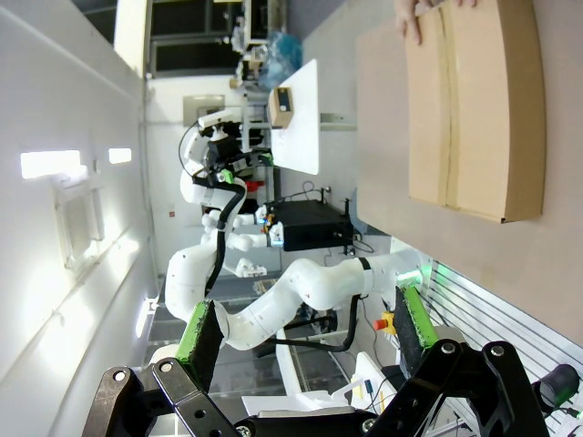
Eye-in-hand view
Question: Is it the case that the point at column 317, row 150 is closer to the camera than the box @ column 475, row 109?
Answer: No.

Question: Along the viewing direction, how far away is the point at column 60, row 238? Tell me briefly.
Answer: In this image, the depth of the point at column 60, row 238 is roughly 7.1 ft.

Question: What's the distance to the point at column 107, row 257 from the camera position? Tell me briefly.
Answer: Along the camera's viewing axis, the point at column 107, row 257 is 10.3 ft out.

